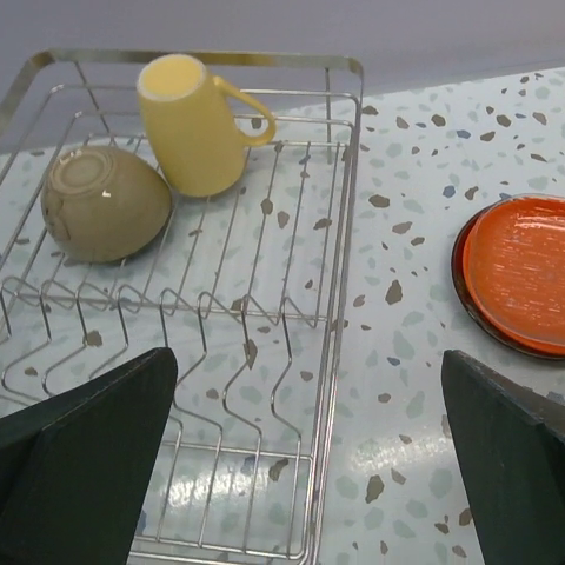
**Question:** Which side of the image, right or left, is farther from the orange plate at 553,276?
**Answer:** Left.

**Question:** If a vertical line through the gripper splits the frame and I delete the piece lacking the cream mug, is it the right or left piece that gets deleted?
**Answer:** Right.

